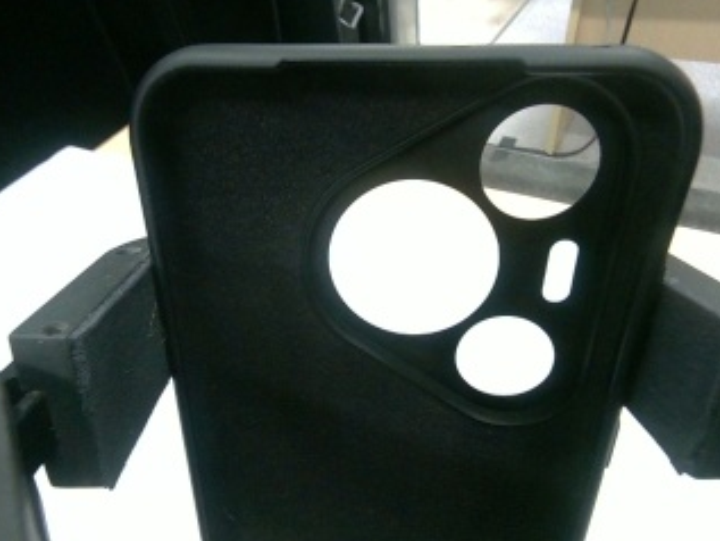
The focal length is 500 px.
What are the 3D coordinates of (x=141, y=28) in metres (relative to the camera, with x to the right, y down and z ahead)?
(-0.622, -0.690, 1.376)

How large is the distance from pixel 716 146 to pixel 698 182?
190 mm

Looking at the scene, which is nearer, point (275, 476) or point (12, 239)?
point (275, 476)

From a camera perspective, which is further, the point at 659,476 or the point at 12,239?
the point at 12,239

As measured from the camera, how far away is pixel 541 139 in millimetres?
1609

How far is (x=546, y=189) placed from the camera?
1447 millimetres

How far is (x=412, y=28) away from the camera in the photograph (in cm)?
183.9

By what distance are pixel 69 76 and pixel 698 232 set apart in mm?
1431

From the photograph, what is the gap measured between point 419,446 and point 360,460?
0.011 m

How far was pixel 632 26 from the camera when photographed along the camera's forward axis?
1.220 m

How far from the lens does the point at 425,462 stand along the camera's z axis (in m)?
0.086

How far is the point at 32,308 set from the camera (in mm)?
409

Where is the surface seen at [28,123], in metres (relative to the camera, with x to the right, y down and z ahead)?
(-0.839, -0.371, 1.209)

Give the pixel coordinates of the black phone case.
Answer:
(407, 339)

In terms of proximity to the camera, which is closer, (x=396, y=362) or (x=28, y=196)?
(x=396, y=362)

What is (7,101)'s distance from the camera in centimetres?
115.2

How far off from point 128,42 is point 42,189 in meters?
1.041

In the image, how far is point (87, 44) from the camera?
1.280 m
